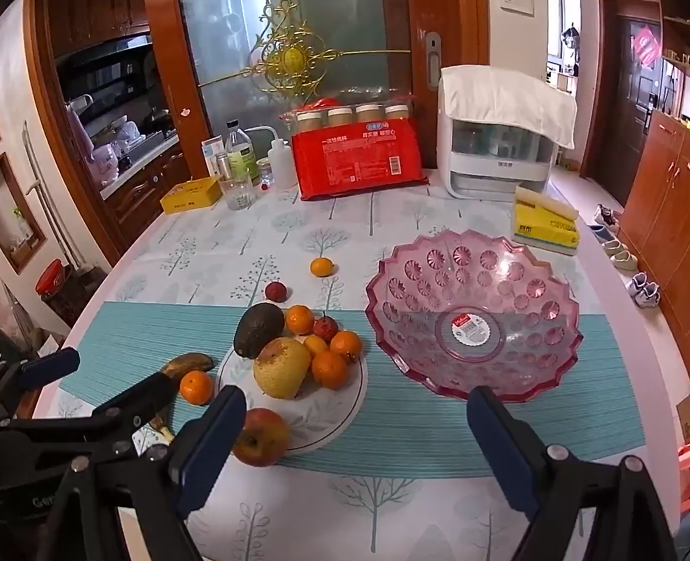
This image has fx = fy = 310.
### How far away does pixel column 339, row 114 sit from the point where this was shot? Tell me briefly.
About 23.8 inches from the camera.

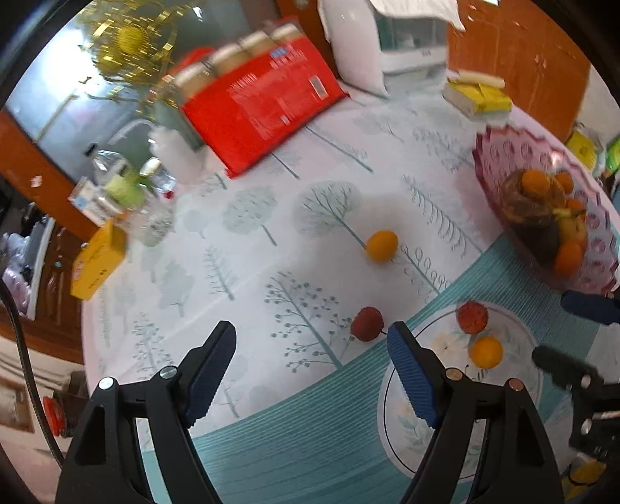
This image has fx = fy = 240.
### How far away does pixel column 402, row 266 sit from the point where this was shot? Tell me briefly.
About 9.6 inches from the camera.

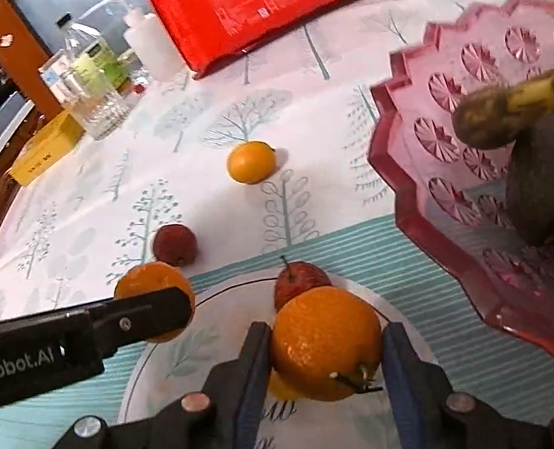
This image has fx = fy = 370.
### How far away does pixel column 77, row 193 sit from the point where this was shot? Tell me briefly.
About 17.2 inches from the camera.

